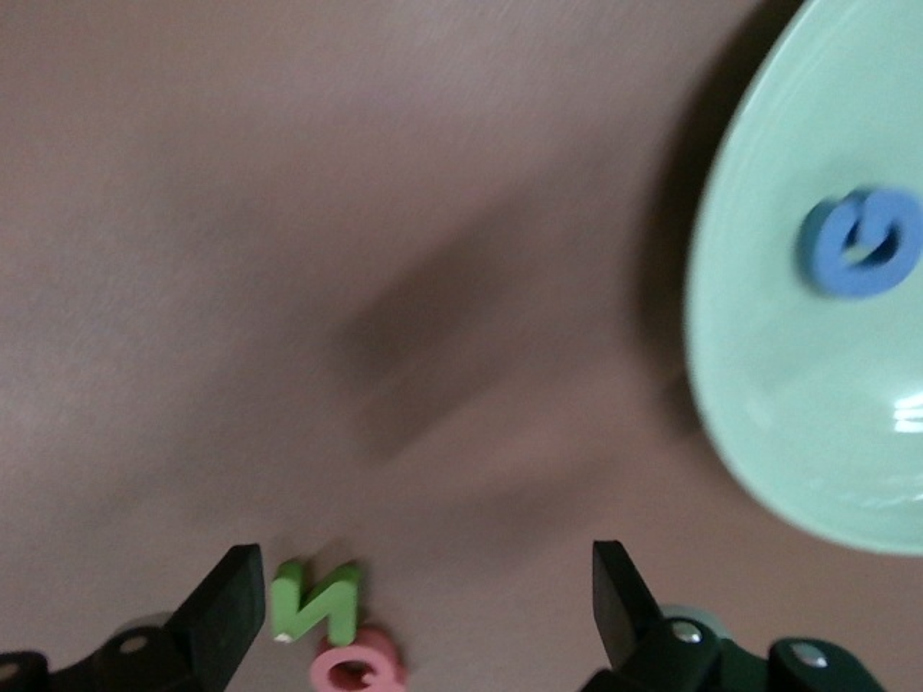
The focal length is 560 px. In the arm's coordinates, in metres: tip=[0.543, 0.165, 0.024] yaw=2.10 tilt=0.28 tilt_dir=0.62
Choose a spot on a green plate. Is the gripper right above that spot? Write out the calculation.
Green plate: pixel (779, 374)
Going straight down, the gripper lands at: (429, 491)
Error right in the picture ≈ 0.112 m
Error up in the picture ≈ 0.042 m
Picture right, in the arm's axes = (cos(yaw), sin(yaw)) = (cos(2.10), sin(2.10)) = (-0.505, 0.863)
Picture up, in the arm's axes = (-sin(yaw), cos(yaw)) = (-0.863, -0.505)
Move = error right * picture right + error up * picture up = 0.112 * (-0.505, 0.863) + 0.042 * (-0.863, -0.505) = (-0.093, 0.075) m
New position = tip + move = (0.543, 0.165) + (-0.093, 0.075) = (0.450, 0.240) m
Length of the move = sqrt((-0.093)^2 + 0.075^2) = 0.119 m
Lined up (within 0.02 m)? 0.119 >= 0.02, so no
